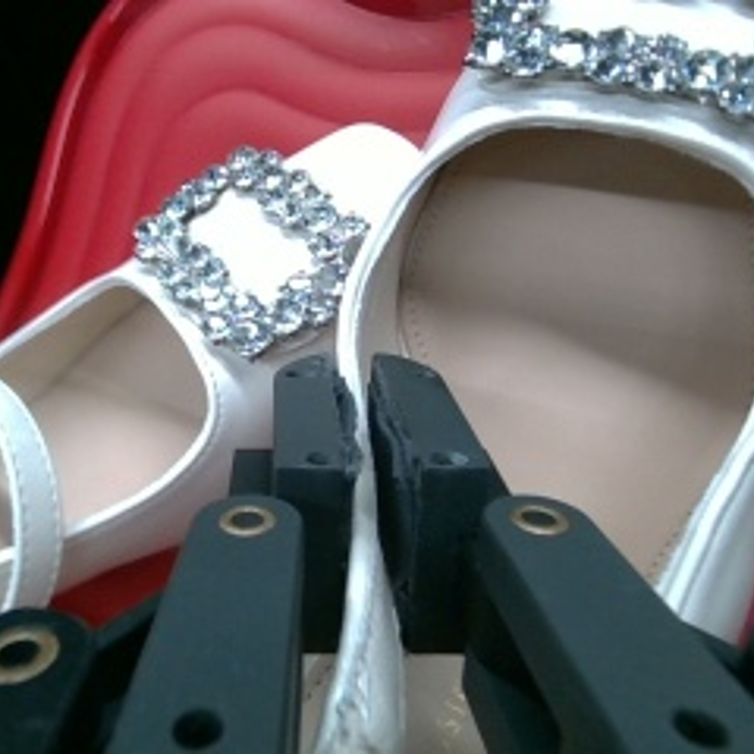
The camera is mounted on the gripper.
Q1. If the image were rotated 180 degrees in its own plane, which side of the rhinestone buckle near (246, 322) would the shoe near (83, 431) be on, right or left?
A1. Right.

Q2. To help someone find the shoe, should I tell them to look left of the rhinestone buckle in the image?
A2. Yes.

